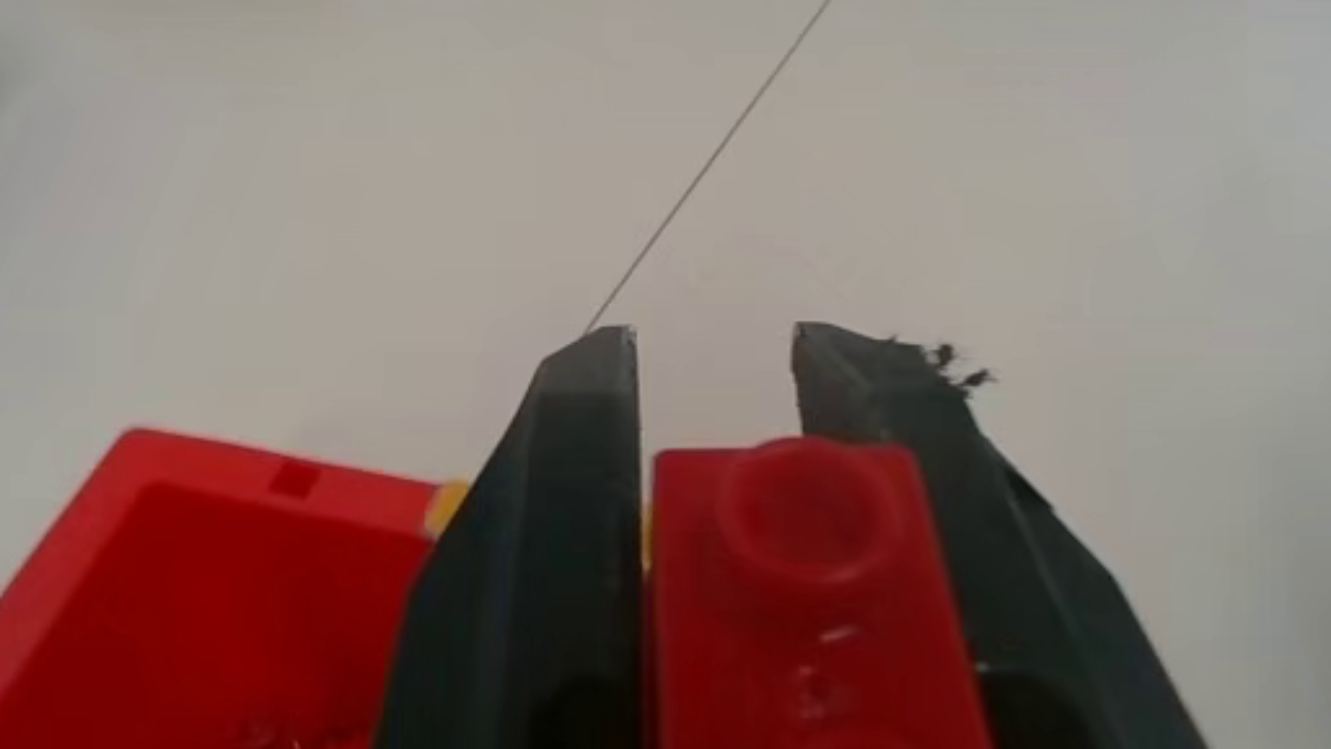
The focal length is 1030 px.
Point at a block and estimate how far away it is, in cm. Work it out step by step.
Location: (837, 688)
Opposite edges: (651, 663), (966, 658)
Size in pixels = √((966 - 651)² + (663 - 658)²) = 315 px
Physical size ≈ 1.8 cm
Depth = focal length · physical size / size in pixels = 1030 · 1.8 / 315 = 5.9 cm
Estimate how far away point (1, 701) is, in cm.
14.7
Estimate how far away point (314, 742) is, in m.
0.197
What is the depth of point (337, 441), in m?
0.277
